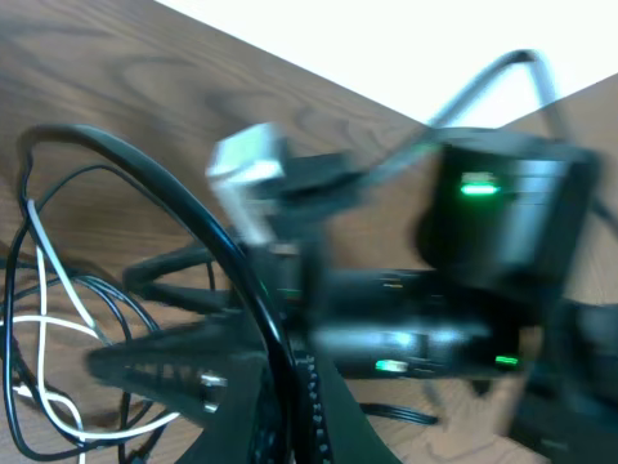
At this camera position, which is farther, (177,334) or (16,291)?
(16,291)

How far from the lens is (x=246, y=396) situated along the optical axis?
73 millimetres

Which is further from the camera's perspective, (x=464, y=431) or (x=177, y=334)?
(x=464, y=431)

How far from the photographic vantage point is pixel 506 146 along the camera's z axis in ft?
0.56

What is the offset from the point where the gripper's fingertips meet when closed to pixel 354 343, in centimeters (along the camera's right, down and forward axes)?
(2.6, 1.6, 9.5)

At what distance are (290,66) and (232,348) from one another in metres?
0.50

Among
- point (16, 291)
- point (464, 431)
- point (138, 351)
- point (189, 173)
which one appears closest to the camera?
point (138, 351)

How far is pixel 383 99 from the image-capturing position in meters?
0.73

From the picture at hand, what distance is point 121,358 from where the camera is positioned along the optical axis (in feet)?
0.58

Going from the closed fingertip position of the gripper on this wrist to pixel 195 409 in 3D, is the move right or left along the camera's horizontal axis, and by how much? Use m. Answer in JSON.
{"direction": "left", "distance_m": 0.044}

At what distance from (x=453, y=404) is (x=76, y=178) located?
23.40 inches

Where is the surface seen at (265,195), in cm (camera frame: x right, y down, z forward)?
(-1.7, -1.4, 15.9)

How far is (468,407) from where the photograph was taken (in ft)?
2.18

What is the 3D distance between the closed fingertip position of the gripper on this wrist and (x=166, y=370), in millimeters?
96

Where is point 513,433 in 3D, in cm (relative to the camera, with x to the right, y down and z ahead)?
(8.5, 8.4, 17.7)

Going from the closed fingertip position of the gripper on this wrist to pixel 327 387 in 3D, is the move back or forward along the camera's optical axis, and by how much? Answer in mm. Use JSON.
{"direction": "back", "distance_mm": 18}

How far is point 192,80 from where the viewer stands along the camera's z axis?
1.461ft

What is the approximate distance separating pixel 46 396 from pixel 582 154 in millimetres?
337

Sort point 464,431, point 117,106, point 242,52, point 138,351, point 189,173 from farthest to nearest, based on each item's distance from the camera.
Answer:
point 464,431 > point 242,52 > point 189,173 > point 117,106 > point 138,351

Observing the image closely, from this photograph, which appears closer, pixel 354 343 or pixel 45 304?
pixel 354 343

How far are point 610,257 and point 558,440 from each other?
75.3cm

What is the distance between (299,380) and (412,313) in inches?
4.64

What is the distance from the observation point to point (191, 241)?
0.39m

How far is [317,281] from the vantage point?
0.19 metres

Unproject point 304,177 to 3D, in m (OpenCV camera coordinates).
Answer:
(-0.002, -0.021, 0.162)

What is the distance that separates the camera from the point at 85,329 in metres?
0.30

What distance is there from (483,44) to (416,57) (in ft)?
0.33
